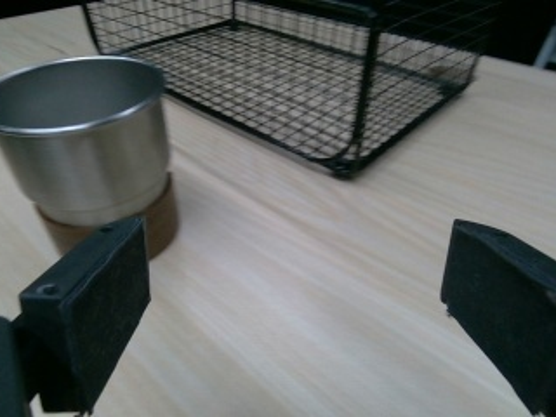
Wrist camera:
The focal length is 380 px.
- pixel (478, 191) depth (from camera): 25.5 cm.
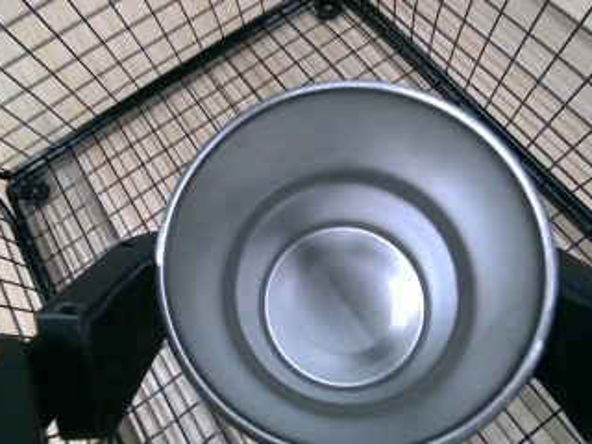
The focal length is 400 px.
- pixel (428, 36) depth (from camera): 20.5 cm.
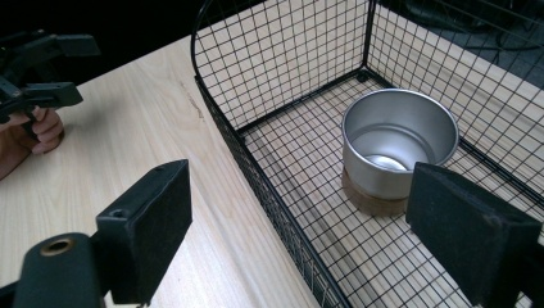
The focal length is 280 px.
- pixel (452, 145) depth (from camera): 19.1 cm.
